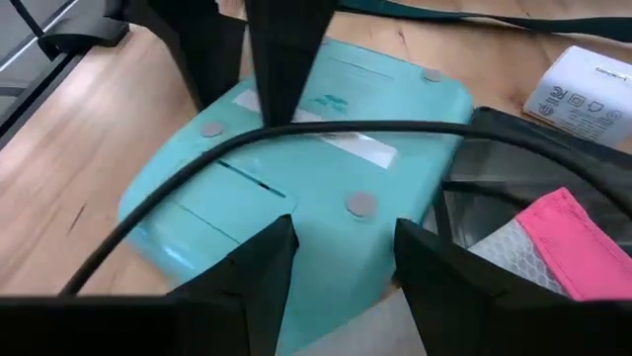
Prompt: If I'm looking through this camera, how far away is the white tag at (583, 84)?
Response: 5.6 inches

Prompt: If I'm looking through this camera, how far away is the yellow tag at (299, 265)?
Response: not in this picture

